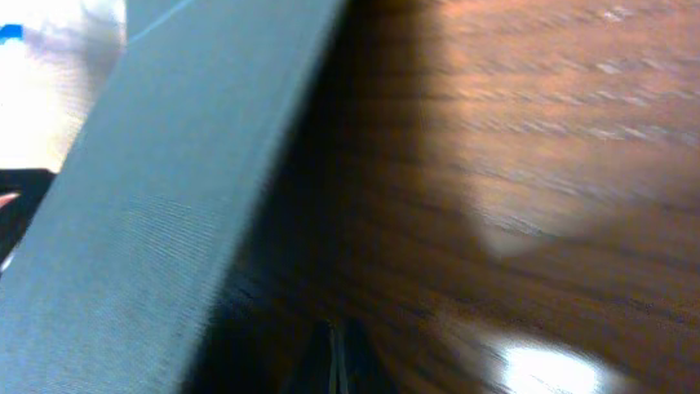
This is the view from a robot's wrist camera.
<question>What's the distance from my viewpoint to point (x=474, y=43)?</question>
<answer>Its depth is about 3.0 inches.</answer>
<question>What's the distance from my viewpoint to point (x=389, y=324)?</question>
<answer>Its depth is about 3.7 inches.</answer>
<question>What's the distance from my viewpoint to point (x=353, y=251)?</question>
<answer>Its depth is about 4.0 inches.</answer>
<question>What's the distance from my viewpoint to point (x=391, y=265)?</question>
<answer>Its depth is about 3.6 inches.</answer>
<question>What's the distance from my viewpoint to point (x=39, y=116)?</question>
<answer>Its depth is about 21.0 inches.</answer>
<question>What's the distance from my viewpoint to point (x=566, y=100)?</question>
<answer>Its depth is about 2.5 inches.</answer>
